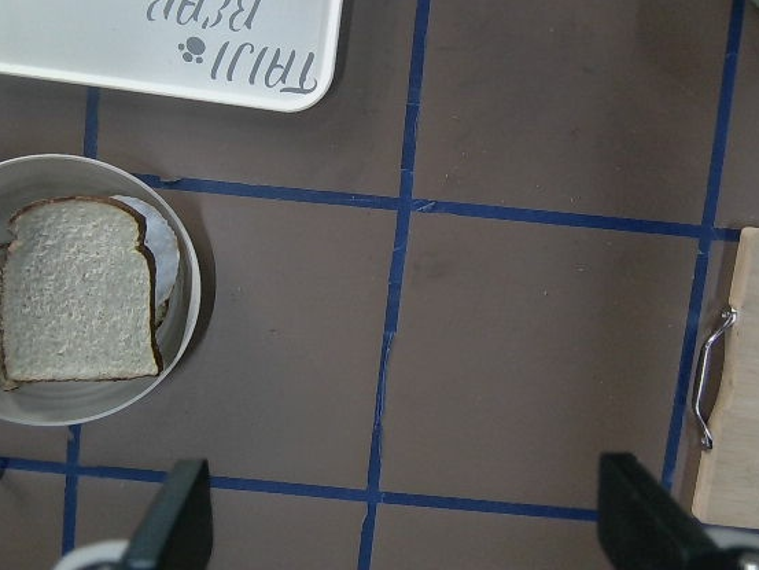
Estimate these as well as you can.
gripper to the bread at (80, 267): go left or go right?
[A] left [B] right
A
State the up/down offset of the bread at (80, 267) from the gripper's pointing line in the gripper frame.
Up by 0.8 centimeters.
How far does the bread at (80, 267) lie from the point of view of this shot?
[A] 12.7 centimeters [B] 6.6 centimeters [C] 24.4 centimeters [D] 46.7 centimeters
D
